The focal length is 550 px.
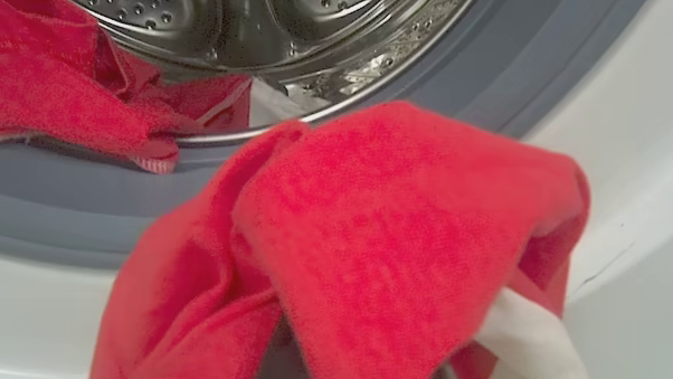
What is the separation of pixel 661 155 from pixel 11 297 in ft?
0.82

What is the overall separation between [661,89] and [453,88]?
0.07 m

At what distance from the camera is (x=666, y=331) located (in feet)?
0.72

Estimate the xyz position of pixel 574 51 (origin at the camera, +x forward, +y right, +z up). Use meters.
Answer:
(0.177, 0.078, 0.045)

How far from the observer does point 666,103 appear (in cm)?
18.8

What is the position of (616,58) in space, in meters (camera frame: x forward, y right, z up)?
(0.180, 0.095, 0.044)

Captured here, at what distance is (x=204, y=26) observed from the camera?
1.625 ft

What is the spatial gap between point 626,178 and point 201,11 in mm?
395

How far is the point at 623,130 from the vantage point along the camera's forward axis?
0.19 m

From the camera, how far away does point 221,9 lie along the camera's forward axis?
0.48m

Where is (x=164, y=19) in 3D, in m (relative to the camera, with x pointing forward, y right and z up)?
(0.490, -0.151, 0.151)

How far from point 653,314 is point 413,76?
142 millimetres

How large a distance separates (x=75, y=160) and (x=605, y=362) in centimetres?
23.9

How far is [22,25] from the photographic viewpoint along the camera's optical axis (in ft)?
0.74

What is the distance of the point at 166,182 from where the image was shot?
9.08 inches

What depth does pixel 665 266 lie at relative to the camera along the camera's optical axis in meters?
0.20

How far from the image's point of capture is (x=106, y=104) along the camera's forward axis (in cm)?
21.6
